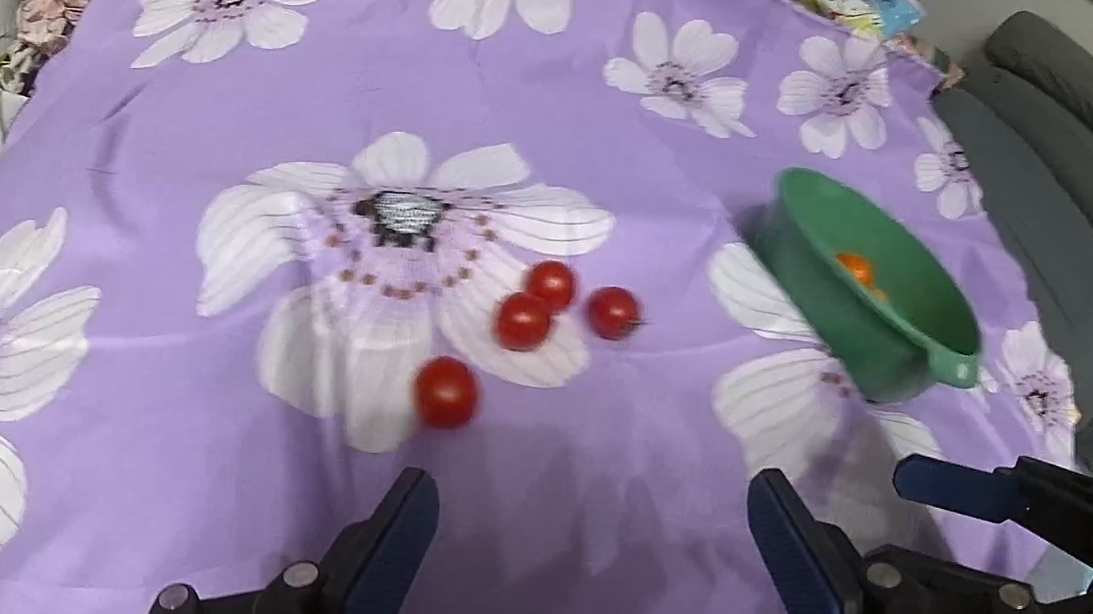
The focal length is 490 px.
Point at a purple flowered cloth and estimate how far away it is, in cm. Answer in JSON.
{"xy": [333, 100], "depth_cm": 32.1}
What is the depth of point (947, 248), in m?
0.653
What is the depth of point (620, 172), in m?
0.378
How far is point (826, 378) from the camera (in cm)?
26.5
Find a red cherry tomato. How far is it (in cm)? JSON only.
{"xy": [444, 392], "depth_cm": 18.3}
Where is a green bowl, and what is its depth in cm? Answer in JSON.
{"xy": [898, 346], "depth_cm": 25.4}
